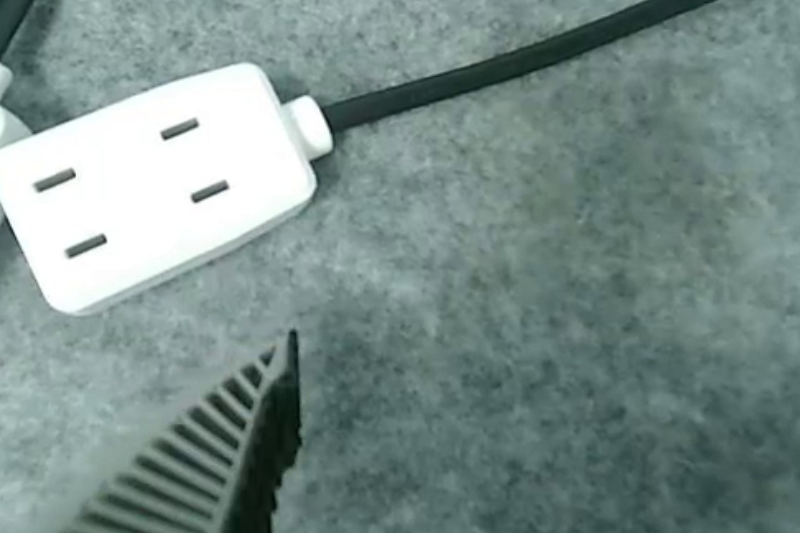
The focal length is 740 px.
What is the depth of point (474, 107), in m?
0.15
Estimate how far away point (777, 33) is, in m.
0.16
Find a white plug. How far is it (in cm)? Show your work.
Position in the image: (129, 194)
Endpoints: (20, 243), (320, 108)
Apparent size = sqrt((320 - 20)^2 + (243 - 108)^2) = 329 px
Real size ≈ 5.7 cm
Distance from the camera = focal length * real size / apparent size = 740 * 5.7 / 329 = 12.8 cm
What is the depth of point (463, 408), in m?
0.15
